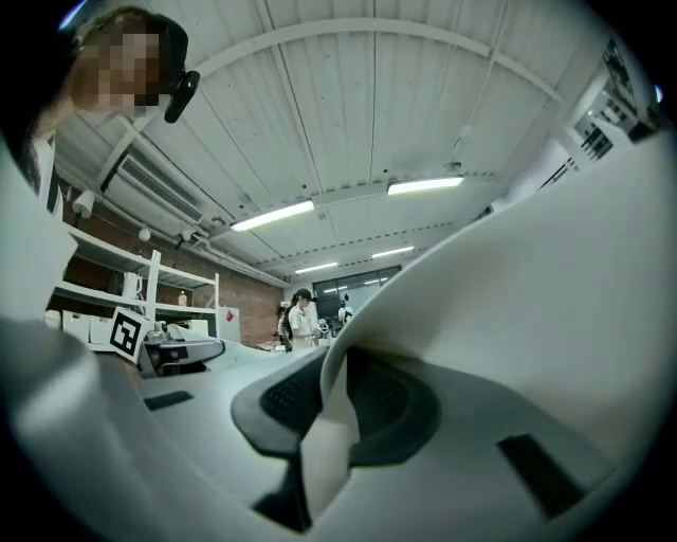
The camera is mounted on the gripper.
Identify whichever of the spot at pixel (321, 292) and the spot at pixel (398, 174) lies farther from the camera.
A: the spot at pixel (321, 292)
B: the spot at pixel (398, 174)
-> A: the spot at pixel (321, 292)
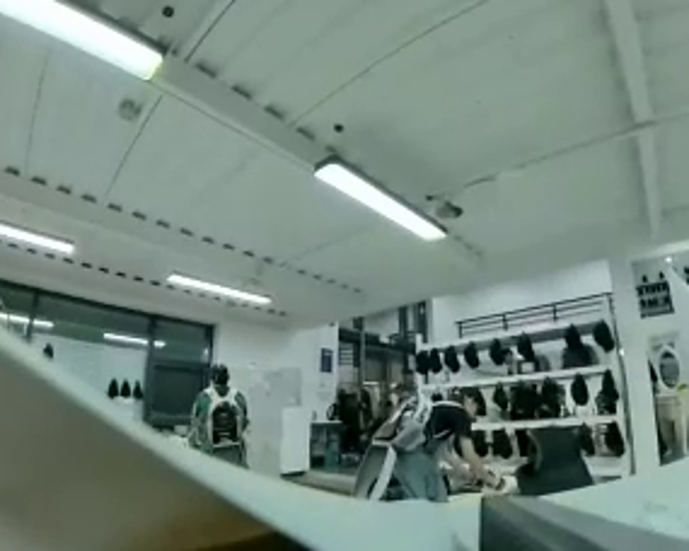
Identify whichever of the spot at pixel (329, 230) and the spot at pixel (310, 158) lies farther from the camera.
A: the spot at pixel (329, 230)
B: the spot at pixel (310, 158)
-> A: the spot at pixel (329, 230)
